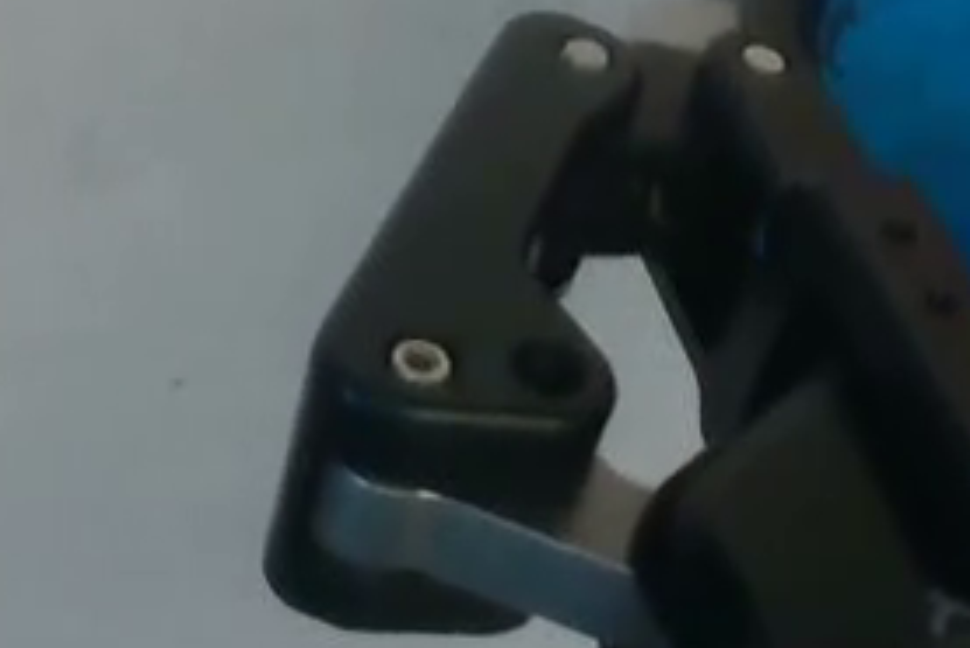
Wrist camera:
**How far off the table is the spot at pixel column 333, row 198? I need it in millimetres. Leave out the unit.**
0

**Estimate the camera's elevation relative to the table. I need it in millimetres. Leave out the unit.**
381

